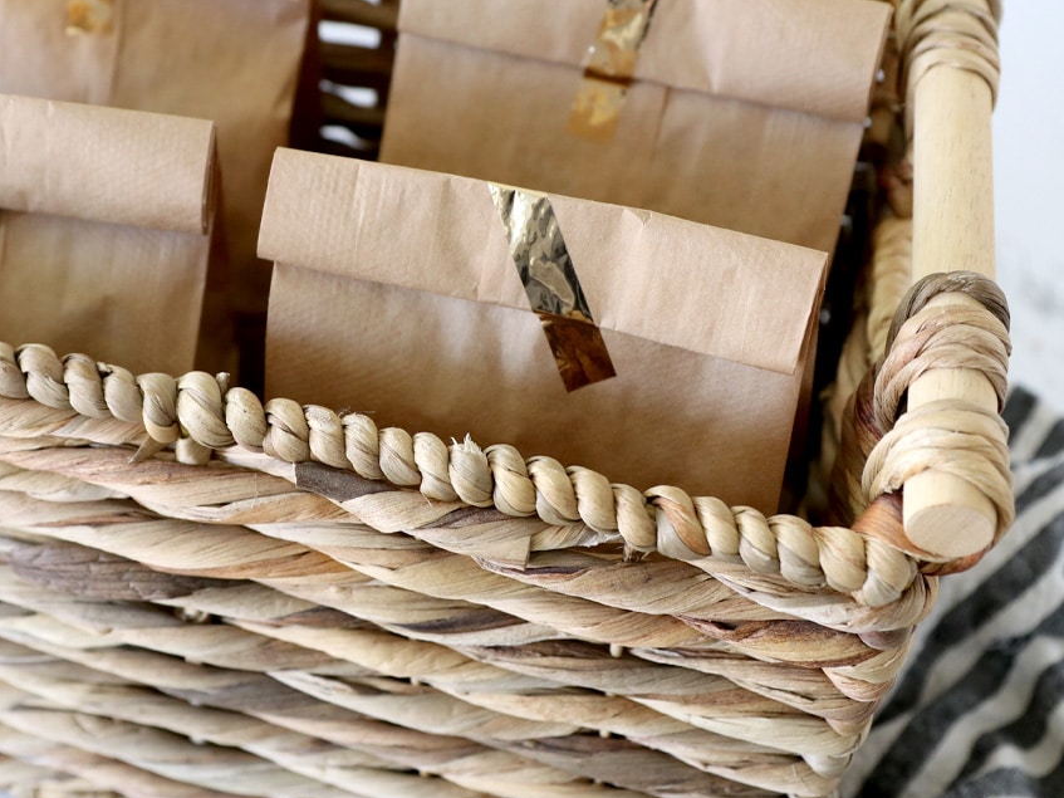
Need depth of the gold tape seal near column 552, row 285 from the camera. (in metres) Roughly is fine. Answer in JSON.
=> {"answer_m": 0.52}
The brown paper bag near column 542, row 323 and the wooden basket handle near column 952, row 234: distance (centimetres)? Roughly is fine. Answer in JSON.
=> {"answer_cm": 10}
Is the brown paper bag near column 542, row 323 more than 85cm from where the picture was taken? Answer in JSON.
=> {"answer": false}
